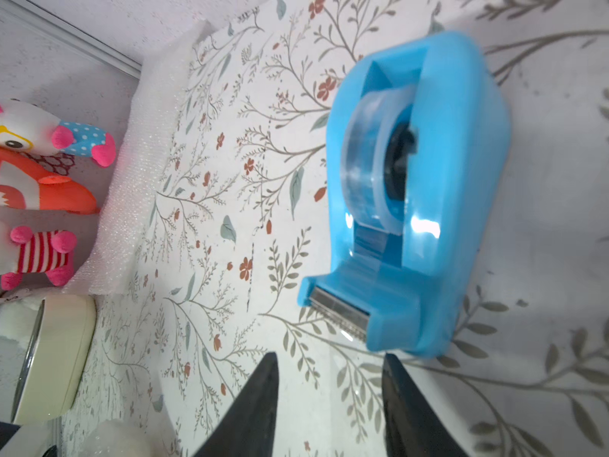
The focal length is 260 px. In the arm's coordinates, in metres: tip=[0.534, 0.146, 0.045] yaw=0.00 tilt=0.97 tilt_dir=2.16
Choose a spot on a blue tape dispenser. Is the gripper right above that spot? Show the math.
Blue tape dispenser: pixel (420, 121)
Going straight down, the gripper lands at: (370, 359)
Error right in the image ≈ 0.046 m
Error up in the image ≈ 0.069 m
Image right, in the arm's axes = (cos(yaw), sin(yaw)) = (cos(0.00), sin(0.00)) = (1.000, 0.000)
Image up, in the arm's axes = (-sin(yaw), cos(yaw)) = (0.000, 1.000)
Move = error right × image right + error up × image up = 0.046 × (1.000, 0.000) + 0.069 × (0.000, 1.000) = (0.046, 0.069) m
Target = tip + move = (0.534, 0.146) + (0.046, 0.069) = (0.580, 0.215) m
Distance to move = √(0.046² + 0.069²) = 0.083 m
Lined up (within 0.02 m)? 0.083 ≥ 0.02, so no
